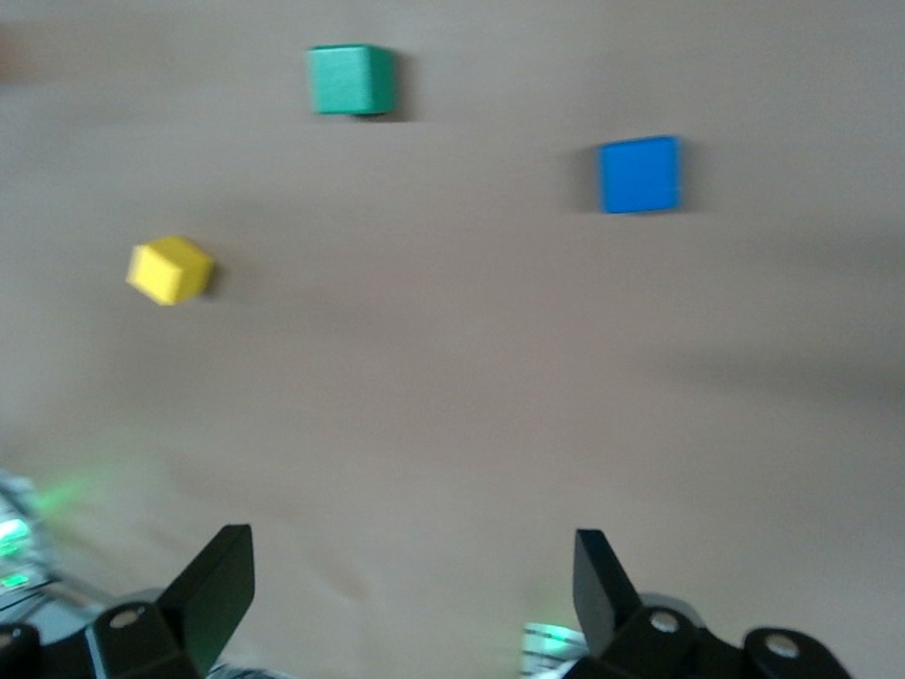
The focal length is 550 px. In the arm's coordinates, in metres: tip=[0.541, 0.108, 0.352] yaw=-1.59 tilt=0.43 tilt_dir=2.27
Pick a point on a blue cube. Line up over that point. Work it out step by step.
Blue cube: pixel (638, 176)
Spot straight below the gripper: (572, 258)
Offset right in the image ≈ 0.048 m
Offset up in the image ≈ 0.075 m
Image right, in the arm's axes = (cos(yaw), sin(yaw)) = (cos(-1.59), sin(-1.59)) = (-0.019, -1.000)
Image up, in the arm's axes = (-sin(yaw), cos(yaw)) = (1.000, -0.019)
Move = offset right × image right + offset up × image up = 0.048 × (-0.019, -1.000) + 0.075 × (1.000, -0.019) = (0.074, -0.049) m
New position = tip + move = (0.541, 0.108) + (0.074, -0.049) = (0.615, 0.059) m
Length of the move = √(0.074² + (-0.049)²) = 0.089 m
Lined up before the move (within 0.02 m)? 0.089 ≥ 0.02, so no
